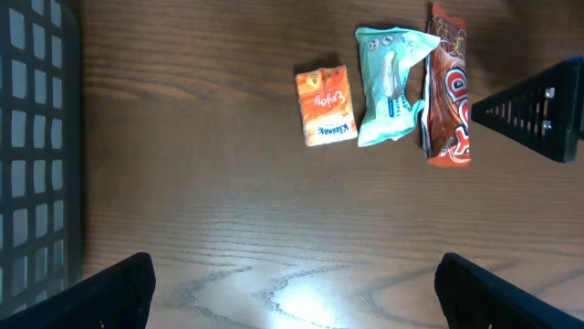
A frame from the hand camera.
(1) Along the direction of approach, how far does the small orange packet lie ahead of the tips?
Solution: Approx. 0.230 m
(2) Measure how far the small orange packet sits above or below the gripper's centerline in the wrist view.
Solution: 0.015 m up
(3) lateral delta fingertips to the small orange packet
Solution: 0.029 m right
